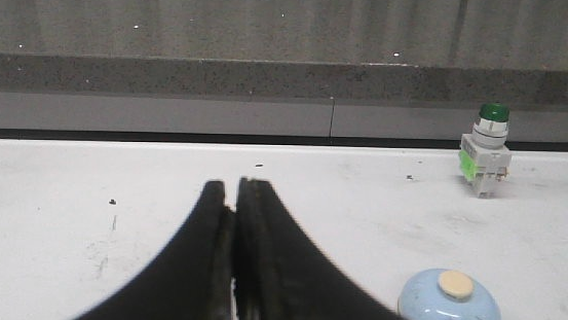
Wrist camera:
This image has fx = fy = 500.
### Looking at the image, how far left or right of the fingertips is the bell? No need to be exact.
right 12 centimeters

### What advance is still needed to bring the fingertips level with the bell? No need to be exact.
approx. 13 centimeters

### In the gripper frame, how far must I translate up or down so I'm aligned with the bell? No need to be exact.
down 14 centimeters

